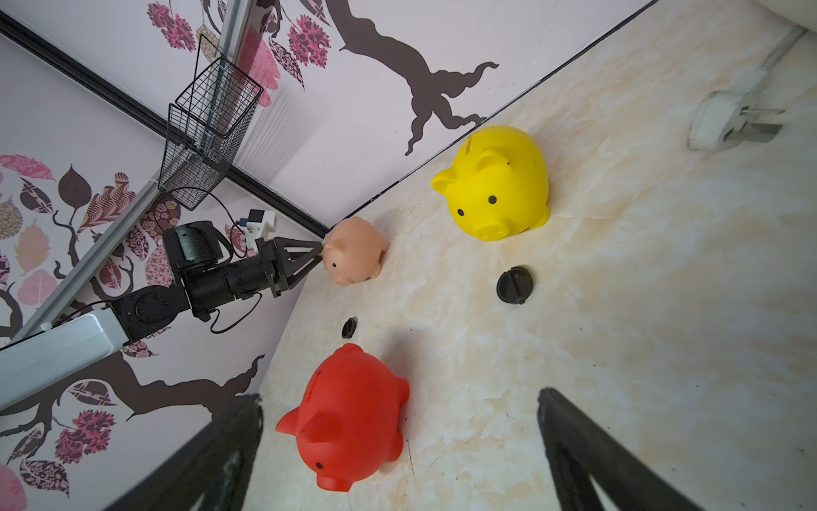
Operator: If the peach-pink piggy bank at pixel <355, 245> and the yellow piggy bank at pixel <492, 185> swapped places, would the peach-pink piggy bank at pixel <355, 245> end up farther from the camera than it is now?
Robot: no
Operator: If this shot were displayed mirrored, like a selfie preview, is the yellow piggy bank at pixel <492, 185> on the right or left of the peach-pink piggy bank at pixel <355, 245>?
Robot: left
Operator: If this photo were turned upside down, would the peach-pink piggy bank at pixel <355, 245> show up to the right or left of the yellow piggy bank at pixel <492, 185>?
Robot: right
Operator: Raising the minimum range of a depth filter until one of the peach-pink piggy bank at pixel <355, 245> or the yellow piggy bank at pixel <492, 185> is dropped, which goes first?
Robot: the yellow piggy bank
